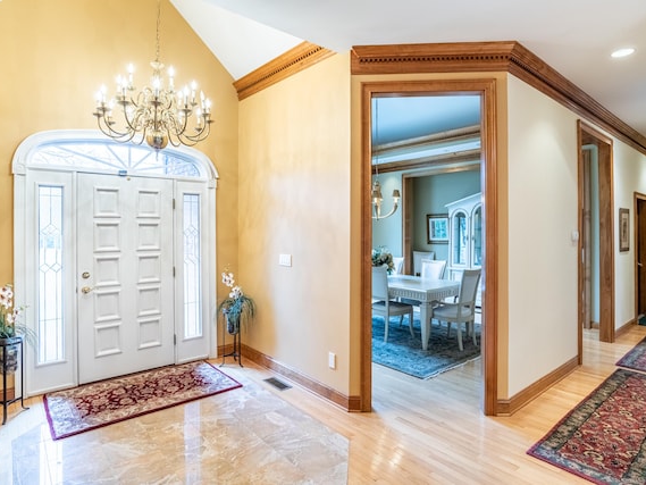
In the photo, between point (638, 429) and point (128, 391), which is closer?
point (638, 429)

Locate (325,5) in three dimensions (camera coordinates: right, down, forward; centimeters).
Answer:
(1, -149, 248)

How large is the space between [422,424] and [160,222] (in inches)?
124

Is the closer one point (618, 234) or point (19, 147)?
point (19, 147)

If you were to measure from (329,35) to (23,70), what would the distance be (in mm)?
2684

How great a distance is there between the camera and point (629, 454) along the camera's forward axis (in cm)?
263

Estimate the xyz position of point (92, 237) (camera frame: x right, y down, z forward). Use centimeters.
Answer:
(-221, -4, 371)

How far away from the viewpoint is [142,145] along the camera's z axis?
3.99 meters

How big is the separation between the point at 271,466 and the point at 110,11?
4.25 metres

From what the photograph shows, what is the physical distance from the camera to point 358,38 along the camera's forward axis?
2.94m

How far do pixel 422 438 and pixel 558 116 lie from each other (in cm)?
323

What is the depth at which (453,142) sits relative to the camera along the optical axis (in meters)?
6.06

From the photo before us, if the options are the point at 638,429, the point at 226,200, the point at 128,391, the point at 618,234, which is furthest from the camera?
the point at 618,234

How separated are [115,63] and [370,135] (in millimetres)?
2644

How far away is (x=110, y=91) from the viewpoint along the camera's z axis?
374 centimetres

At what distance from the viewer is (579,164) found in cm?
429

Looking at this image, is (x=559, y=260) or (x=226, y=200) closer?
(x=559, y=260)

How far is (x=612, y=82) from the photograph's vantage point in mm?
3953

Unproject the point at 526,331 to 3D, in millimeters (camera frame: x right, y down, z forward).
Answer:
(1719, 751, 3399)

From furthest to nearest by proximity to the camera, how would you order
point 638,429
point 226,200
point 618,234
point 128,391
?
point 618,234, point 226,200, point 128,391, point 638,429

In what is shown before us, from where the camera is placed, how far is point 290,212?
3878 mm

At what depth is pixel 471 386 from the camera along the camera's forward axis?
3754 millimetres

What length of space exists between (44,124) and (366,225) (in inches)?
117
